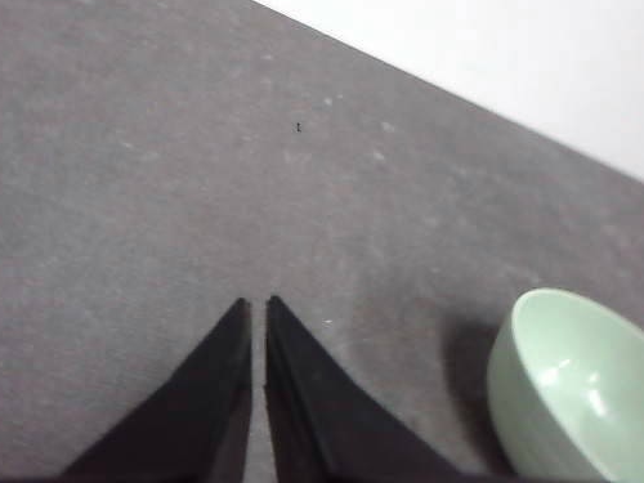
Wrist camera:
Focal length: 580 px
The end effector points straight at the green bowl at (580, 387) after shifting 180 mm right and 158 mm down.
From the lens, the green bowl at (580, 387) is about 332 mm away.
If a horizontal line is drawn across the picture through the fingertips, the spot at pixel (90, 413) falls below it.
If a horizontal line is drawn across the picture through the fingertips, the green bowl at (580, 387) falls below it.
